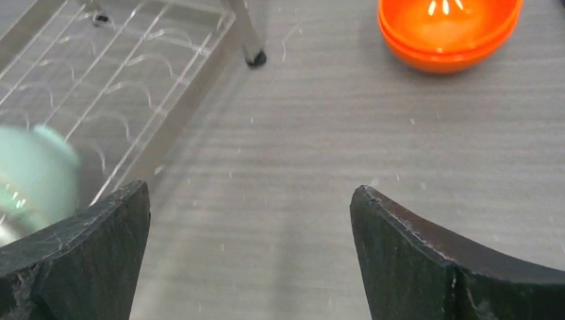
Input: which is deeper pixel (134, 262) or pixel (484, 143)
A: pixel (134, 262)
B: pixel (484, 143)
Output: B: pixel (484, 143)
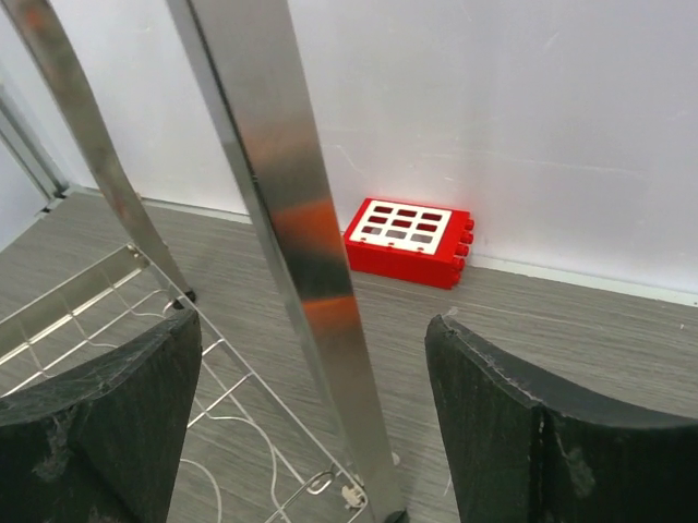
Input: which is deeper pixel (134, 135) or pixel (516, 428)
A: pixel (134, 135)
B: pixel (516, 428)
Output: A: pixel (134, 135)
